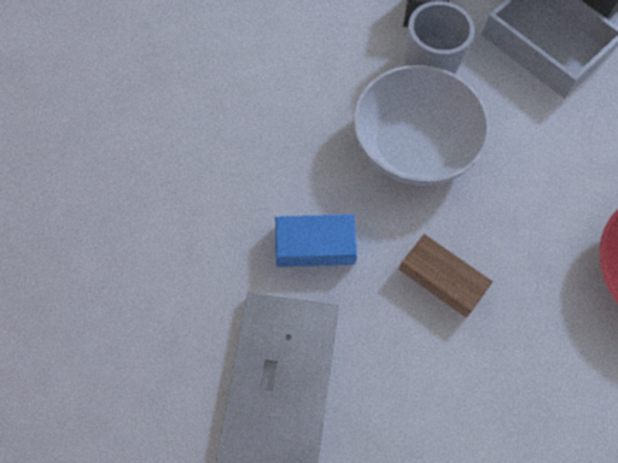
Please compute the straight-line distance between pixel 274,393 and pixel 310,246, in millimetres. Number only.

99

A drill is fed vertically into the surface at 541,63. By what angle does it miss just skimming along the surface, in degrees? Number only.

1

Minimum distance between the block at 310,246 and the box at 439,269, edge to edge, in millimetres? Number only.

30

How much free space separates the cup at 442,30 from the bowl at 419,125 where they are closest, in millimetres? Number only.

5

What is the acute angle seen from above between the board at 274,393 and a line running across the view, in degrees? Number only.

82

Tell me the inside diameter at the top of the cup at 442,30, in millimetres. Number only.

42

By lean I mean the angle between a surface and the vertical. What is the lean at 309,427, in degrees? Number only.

90

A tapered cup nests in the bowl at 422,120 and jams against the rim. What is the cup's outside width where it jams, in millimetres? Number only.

92

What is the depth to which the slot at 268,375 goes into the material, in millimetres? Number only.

5

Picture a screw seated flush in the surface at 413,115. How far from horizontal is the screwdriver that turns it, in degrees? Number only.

90

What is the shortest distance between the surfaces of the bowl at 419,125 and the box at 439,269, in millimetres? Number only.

34

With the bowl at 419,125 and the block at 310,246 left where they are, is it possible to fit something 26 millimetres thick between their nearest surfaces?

Yes

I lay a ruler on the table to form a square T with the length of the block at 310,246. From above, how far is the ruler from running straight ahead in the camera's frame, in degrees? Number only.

2

